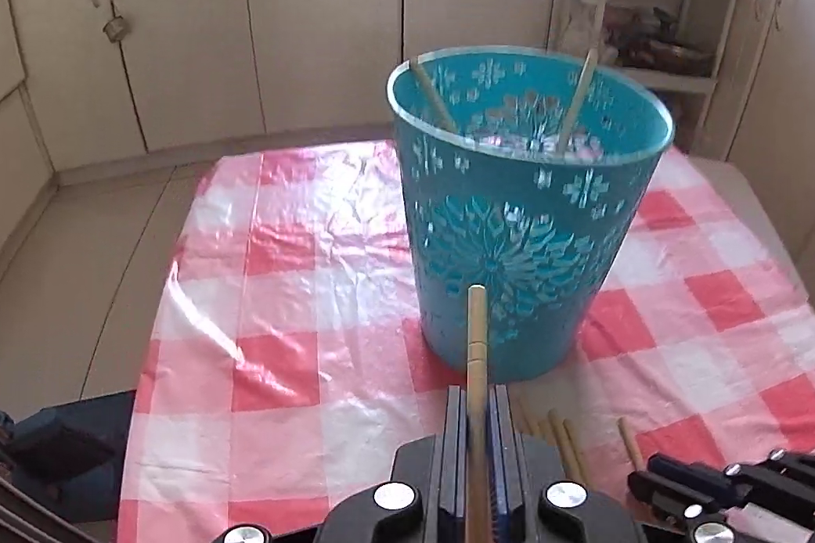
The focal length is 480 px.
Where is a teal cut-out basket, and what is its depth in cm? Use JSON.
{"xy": [525, 217], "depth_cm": 21.5}
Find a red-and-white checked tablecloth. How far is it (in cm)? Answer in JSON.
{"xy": [285, 271], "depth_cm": 37.5}
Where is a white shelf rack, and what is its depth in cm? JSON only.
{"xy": [653, 5], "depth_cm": 116.2}
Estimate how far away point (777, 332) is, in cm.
35.7
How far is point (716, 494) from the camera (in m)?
0.208
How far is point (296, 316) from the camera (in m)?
0.344
